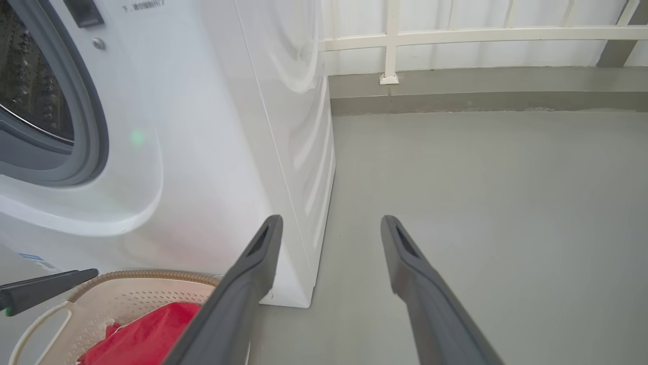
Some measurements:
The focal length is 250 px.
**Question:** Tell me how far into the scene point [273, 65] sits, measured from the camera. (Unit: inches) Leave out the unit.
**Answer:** 10.3

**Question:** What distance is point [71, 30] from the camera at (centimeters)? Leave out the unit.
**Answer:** 18.0

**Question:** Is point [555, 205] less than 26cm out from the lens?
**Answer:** No.

